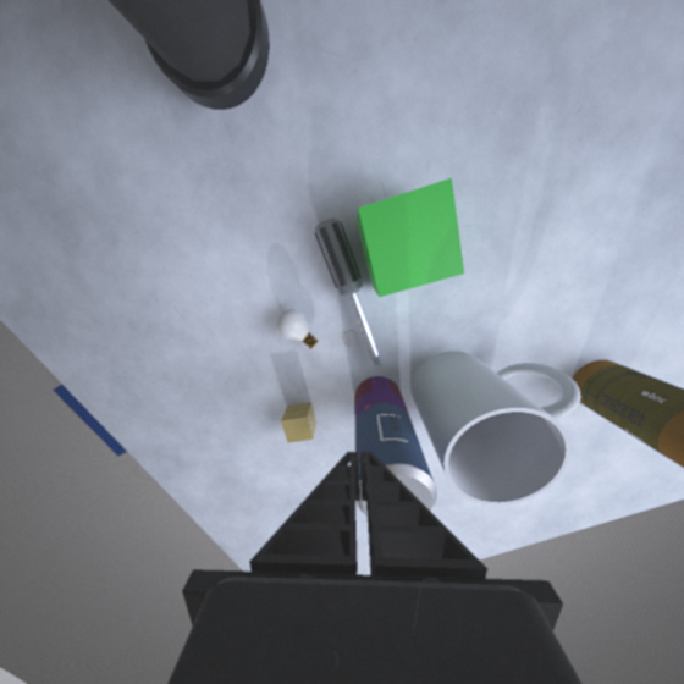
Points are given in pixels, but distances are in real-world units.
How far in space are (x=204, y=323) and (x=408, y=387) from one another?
0.771 ft

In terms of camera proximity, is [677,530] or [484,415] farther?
[677,530]

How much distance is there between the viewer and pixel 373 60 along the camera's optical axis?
19.6 centimetres

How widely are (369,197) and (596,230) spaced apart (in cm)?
20.8

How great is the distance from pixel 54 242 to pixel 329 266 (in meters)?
0.277

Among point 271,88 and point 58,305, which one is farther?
point 58,305

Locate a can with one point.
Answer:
(391, 437)

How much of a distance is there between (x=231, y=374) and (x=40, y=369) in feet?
5.829

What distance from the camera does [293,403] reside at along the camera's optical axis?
11.62 inches

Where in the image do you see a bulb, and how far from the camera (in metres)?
(294, 327), 0.236 metres

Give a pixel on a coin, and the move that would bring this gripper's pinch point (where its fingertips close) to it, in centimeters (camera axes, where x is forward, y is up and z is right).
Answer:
(349, 338), offset (13.0, 6.4, -0.1)

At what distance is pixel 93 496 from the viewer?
1.580 metres

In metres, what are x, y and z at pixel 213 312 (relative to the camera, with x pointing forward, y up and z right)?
(0.264, 0.032, -0.136)

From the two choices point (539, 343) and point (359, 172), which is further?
point (539, 343)

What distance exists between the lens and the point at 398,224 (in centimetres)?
17.4

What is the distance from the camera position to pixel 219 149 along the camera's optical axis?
0.716 ft

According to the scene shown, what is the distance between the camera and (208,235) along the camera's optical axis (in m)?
0.240

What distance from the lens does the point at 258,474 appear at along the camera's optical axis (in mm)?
331

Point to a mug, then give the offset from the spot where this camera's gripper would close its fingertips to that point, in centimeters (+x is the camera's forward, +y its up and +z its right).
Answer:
[497, 442], offset (10.0, -3.4, 13.8)

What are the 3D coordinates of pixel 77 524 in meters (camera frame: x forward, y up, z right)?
(1.667, -1.220, -1.766)

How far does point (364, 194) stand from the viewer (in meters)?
0.225

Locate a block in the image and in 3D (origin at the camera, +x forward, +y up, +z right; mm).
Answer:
(299, 423), at (268, -87, -45)

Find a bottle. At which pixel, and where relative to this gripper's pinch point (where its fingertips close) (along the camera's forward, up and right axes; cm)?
[635,404], offset (7.7, 0.8, 24.0)
